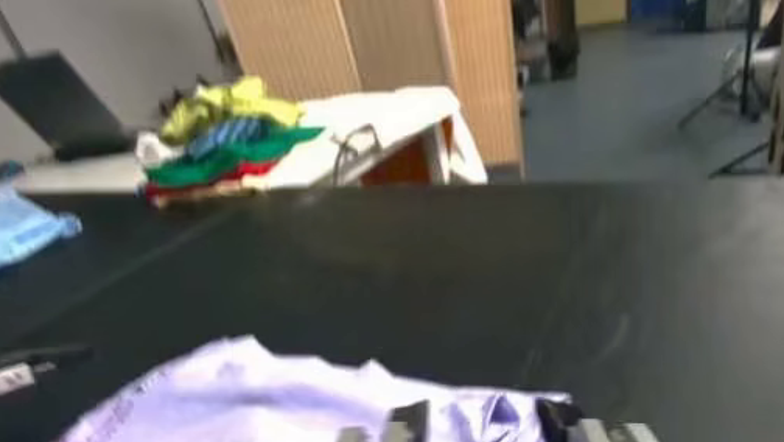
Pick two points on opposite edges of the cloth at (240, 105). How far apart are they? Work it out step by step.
True size ≈ 19.4 cm
Edges: (169, 118), (282, 99)
Size in the image = √((282 − 169)² + (118 − 99)²) = 115 px
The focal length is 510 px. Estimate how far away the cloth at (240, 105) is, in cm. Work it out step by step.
Distance = focal length × true size / size in the image = 510 × 19.4 / 115 = 86.0 cm
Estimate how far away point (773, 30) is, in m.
2.944
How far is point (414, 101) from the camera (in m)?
1.118
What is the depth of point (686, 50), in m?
4.489
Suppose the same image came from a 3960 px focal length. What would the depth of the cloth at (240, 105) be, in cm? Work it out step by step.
Distance = focal length × true size / size in the image = 3960 × 19.4 / 115 = 668.0 cm
